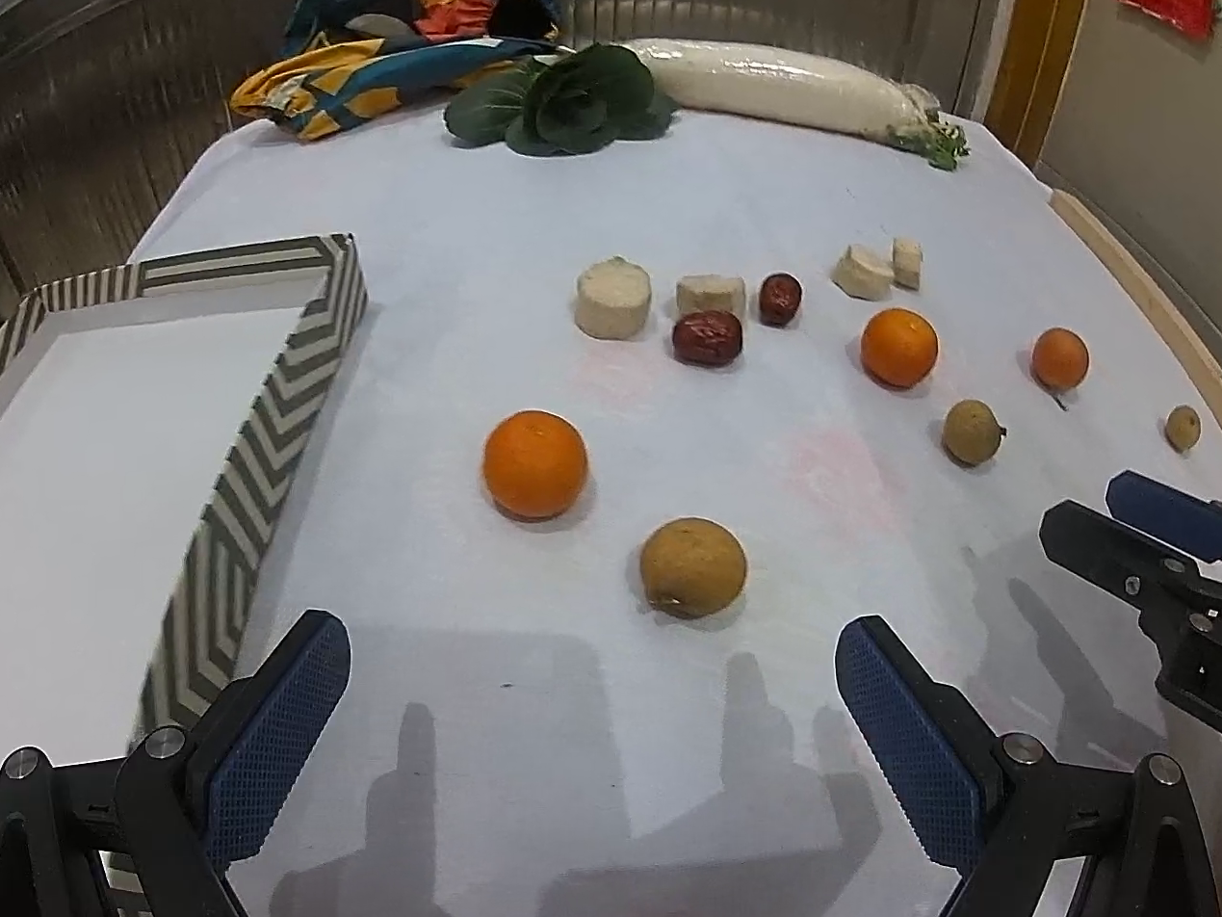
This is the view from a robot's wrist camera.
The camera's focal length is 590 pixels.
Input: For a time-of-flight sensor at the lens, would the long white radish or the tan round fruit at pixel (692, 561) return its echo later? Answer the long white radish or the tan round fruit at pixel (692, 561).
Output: The long white radish
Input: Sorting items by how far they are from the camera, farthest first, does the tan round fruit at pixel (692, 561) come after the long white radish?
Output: Yes
